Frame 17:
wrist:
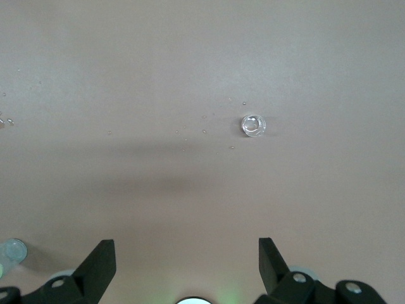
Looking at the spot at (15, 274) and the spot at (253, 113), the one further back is the spot at (15, 274).
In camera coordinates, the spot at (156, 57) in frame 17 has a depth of fifty-eight centimetres.
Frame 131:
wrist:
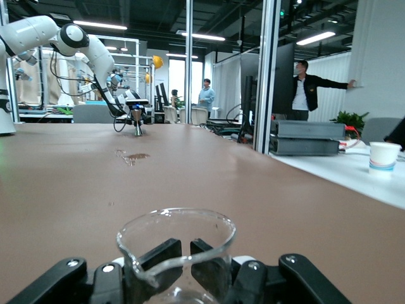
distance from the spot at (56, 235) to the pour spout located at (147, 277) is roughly twenty-six centimetres
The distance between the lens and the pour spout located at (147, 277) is ten centimetres.
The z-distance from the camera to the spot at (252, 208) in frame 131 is forty centimetres.
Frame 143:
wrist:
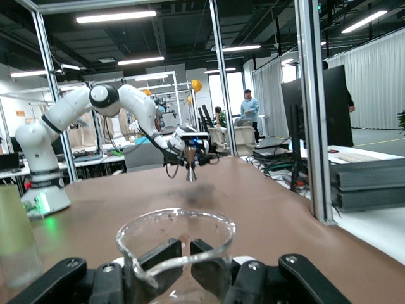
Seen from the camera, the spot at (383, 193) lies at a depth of seventy centimetres.
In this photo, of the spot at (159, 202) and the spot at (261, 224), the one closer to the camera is the spot at (261, 224).
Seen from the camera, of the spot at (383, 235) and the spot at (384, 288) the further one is the spot at (383, 235).
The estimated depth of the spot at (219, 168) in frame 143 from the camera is one hundred fifty-one centimetres.
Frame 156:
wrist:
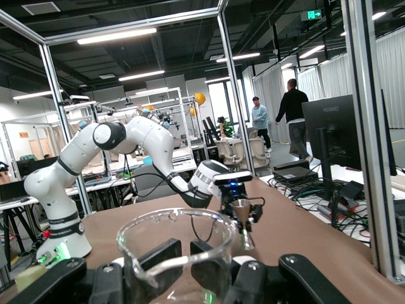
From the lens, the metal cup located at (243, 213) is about sixty-six centimetres away.
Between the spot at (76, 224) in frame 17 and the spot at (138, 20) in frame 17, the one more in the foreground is the spot at (138, 20) in frame 17.
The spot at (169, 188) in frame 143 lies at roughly one hundred twenty-one centimetres from the camera.
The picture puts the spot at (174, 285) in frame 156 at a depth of ten centimetres.
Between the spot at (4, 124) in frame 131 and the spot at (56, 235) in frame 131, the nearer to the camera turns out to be the spot at (56, 235) in frame 131.
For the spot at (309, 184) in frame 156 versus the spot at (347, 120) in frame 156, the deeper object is the spot at (309, 184) in frame 156.
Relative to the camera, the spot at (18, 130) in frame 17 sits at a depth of sixty-three centimetres.
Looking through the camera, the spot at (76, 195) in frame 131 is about forty-two centimetres away.
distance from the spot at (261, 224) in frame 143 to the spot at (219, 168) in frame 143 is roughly eighty-two centimetres
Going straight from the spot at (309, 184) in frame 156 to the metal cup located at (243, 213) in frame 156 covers seventy-five centimetres.
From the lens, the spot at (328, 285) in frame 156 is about nine centimetres away.
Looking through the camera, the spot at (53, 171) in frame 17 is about sixty-four centimetres away.
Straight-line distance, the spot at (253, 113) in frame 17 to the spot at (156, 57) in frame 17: twenty-seven centimetres.
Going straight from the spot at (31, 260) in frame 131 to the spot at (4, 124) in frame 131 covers one hundred three centimetres.
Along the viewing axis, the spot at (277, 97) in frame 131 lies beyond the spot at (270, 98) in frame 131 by forty-three centimetres.
